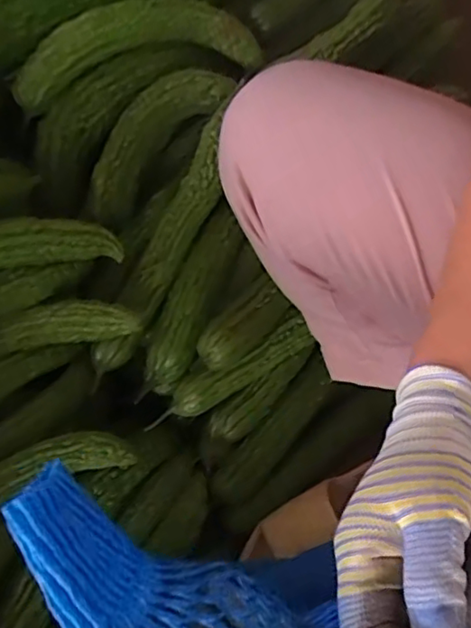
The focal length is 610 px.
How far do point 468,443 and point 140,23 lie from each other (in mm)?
538

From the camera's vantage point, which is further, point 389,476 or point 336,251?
point 336,251

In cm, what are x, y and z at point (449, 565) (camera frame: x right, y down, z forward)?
(8.6, 10.1, 22.4)

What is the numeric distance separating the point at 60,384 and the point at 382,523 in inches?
17.32

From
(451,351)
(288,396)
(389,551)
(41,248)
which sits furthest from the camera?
(288,396)

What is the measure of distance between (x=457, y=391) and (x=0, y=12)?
1.845 ft

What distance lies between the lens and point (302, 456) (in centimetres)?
63.2

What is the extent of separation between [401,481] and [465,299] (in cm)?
11.4

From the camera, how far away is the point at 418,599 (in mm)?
225

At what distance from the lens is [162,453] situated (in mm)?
616

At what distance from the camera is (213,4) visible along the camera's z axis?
0.688 metres

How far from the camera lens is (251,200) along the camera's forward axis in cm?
45.1

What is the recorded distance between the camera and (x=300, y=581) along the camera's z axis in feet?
1.570

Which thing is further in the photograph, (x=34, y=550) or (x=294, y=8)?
(x=294, y=8)

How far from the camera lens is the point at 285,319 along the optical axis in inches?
23.89

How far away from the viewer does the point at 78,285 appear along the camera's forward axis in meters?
0.621

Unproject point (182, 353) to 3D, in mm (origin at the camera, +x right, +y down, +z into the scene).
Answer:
(-48, 41, 587)

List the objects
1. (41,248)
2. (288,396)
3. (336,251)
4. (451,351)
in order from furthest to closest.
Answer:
(288,396)
(41,248)
(336,251)
(451,351)

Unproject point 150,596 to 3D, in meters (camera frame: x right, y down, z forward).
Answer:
(-0.039, 0.130, 0.270)

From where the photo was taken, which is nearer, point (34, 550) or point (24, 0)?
point (34, 550)

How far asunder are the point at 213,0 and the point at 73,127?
19.9 cm

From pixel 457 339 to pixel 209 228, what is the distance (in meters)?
0.365

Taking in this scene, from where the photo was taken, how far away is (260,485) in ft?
2.022
